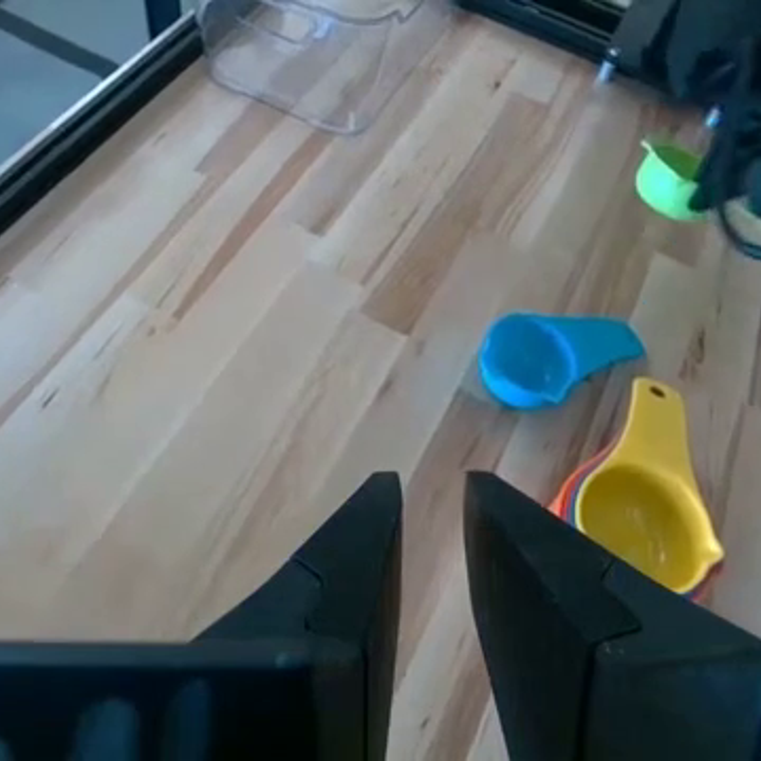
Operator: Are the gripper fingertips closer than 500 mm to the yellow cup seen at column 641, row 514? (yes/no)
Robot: yes
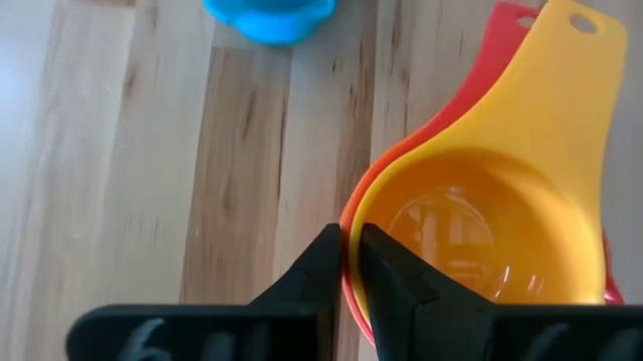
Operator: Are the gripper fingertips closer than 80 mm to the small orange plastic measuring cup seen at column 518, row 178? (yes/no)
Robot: yes
